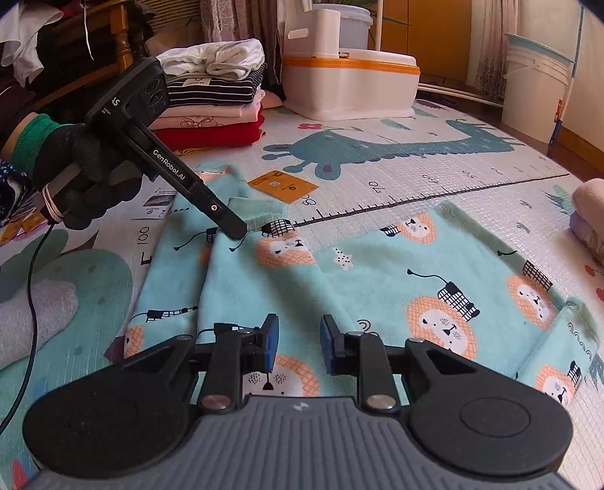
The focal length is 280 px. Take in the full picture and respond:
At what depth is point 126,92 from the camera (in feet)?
0.587

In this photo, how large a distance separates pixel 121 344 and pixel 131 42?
3.375 ft

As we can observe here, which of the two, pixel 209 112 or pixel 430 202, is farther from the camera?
pixel 209 112

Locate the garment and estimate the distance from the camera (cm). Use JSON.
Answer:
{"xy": [378, 271], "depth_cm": 23.6}

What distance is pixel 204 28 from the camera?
0.522m

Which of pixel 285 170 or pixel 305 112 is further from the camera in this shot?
pixel 305 112

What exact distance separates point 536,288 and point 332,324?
24.1 cm

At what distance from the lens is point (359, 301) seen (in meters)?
0.212

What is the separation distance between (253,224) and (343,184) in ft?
0.548

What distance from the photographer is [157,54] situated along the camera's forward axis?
1.809 feet

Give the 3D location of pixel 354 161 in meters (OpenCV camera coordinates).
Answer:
(0.092, -0.150, 0.432)

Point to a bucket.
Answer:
[536,87]

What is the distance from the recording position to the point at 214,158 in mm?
463

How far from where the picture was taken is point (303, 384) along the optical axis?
6.05 inches

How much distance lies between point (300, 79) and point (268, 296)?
0.629 metres

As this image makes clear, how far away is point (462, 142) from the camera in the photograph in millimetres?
559

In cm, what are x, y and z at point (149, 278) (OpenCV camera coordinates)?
(-13.7, 2.3, 23.4)

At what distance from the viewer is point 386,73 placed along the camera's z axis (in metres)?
0.595
